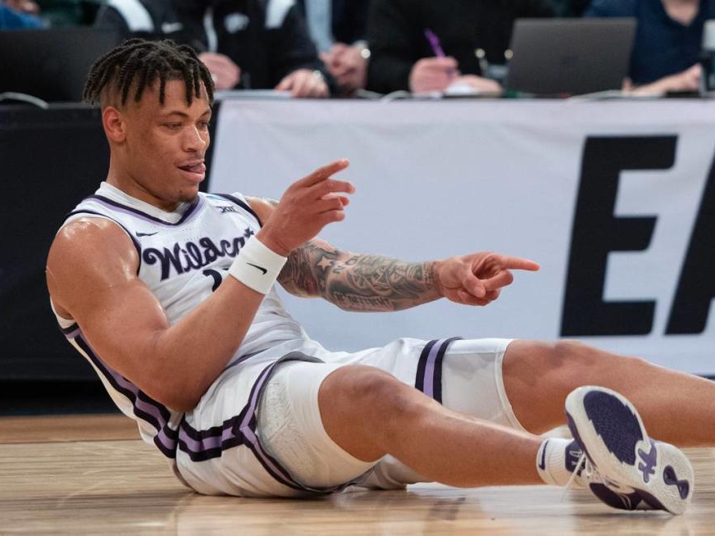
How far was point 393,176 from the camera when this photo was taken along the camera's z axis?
344 inches

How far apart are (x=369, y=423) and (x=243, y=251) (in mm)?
543

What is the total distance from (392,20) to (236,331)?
6.50 meters

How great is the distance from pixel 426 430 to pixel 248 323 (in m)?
0.60

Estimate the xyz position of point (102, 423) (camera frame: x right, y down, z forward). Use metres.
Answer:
(-0.87, 0.53, 7.97)

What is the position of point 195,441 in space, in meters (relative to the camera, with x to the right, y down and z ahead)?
(-0.35, 0.37, 5.00)

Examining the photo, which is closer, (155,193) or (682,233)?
(155,193)

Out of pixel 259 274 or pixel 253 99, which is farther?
pixel 253 99

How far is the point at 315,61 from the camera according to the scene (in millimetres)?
10843

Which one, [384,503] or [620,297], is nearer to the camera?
[384,503]

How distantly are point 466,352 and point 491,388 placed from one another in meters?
0.12

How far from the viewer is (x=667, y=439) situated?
4.79m

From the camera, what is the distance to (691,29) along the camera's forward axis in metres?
11.1

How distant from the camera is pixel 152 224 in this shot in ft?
17.4

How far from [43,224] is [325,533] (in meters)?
4.47

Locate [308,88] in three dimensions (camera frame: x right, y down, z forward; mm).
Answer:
(-183, -676, 8812)

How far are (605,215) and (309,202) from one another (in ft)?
14.2

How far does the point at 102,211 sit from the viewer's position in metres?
5.23

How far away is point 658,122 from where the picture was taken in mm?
8816

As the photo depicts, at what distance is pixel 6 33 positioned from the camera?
8.76 meters

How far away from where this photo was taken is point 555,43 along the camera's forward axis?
9.09 meters
